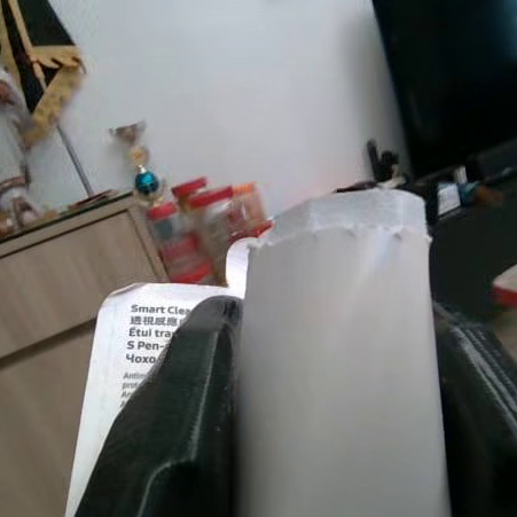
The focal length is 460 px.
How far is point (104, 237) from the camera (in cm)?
75.0
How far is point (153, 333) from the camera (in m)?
0.109
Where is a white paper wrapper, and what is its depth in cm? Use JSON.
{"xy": [344, 472], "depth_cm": 6.0}
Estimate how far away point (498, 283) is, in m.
0.411
